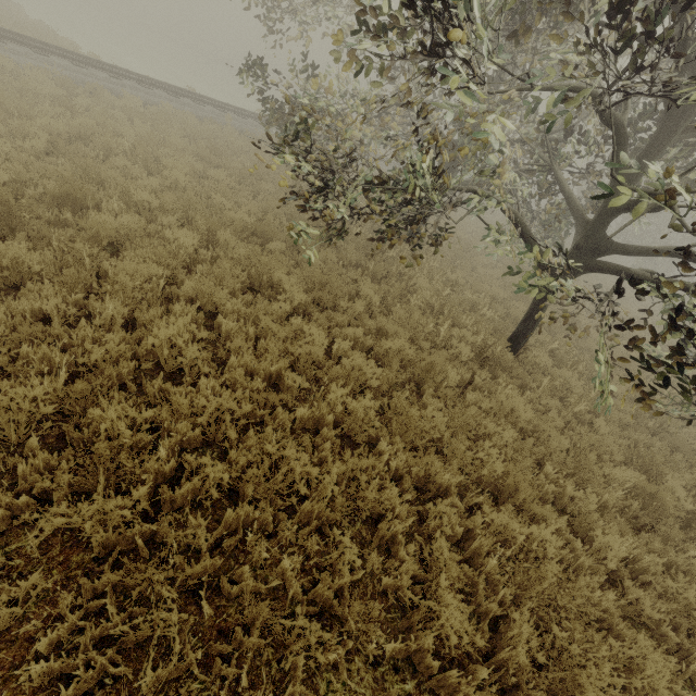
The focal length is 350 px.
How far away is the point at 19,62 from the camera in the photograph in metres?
12.1

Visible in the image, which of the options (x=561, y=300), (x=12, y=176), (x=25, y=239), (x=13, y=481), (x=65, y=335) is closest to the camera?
(x=13, y=481)

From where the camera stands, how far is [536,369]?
8.23 meters

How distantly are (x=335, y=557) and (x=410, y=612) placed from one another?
82cm

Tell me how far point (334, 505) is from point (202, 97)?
75.8 feet

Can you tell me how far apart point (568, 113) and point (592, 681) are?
5.32m

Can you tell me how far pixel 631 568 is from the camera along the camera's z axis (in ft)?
15.4

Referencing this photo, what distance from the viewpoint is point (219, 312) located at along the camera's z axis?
19.7 ft

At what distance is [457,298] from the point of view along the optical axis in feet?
30.2

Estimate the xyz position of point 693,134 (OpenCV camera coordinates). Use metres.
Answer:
(5.60, -3.47, 5.65)

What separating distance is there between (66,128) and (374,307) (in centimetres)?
908

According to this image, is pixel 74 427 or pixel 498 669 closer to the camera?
pixel 498 669

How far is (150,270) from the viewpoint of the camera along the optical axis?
5.57m

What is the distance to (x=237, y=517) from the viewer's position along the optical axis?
10.8ft

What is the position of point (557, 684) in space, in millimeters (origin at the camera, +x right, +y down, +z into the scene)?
(1841, 2960, 3061)

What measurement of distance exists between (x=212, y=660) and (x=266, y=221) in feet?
26.9

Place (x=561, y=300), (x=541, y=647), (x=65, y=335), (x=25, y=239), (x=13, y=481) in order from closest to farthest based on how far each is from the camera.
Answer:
(x=13, y=481) < (x=541, y=647) < (x=65, y=335) < (x=561, y=300) < (x=25, y=239)

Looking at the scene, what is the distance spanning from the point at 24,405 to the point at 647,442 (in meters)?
10.4

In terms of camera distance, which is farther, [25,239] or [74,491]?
[25,239]

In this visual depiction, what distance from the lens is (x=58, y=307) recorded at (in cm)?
462

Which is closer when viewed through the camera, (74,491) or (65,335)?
(74,491)

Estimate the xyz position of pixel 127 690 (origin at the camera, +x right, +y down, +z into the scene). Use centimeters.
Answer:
(-150, 234, 238)

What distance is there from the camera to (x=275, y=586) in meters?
3.16
